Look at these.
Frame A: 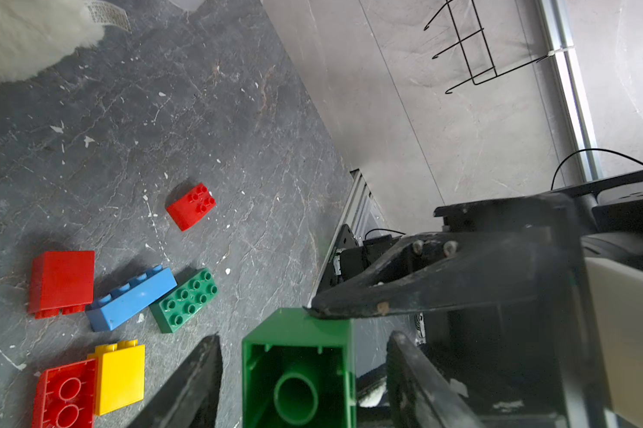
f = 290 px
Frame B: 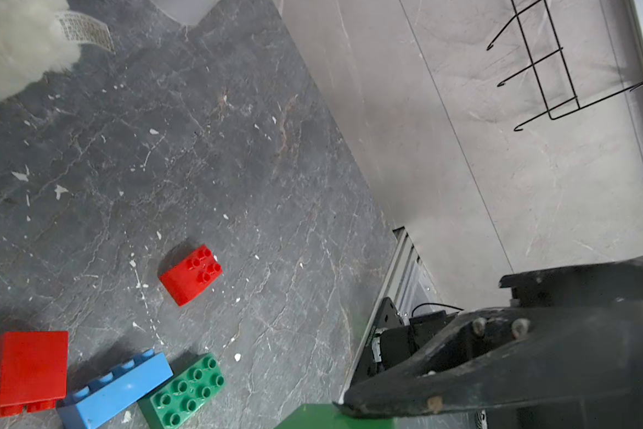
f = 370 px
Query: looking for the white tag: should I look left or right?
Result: left
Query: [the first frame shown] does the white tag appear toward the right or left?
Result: left
